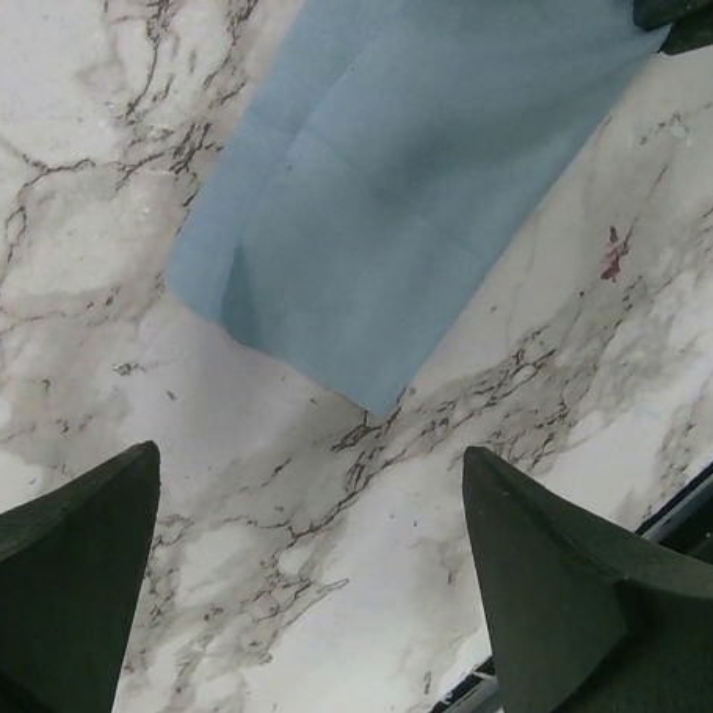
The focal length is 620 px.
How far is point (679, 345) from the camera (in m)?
0.176
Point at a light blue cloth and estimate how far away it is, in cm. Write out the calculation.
Location: (412, 126)
Edges: (278, 56), (515, 232)
Size in pixels = sqrt((515 - 278)^2 + (232 - 56)^2) = 295 px
True size ≈ 7.2 cm
Distance = focal length * true size / size in pixels = 620 * 7.2 / 295 = 15.1 cm
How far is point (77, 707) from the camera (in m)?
0.101
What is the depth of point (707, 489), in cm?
20.2
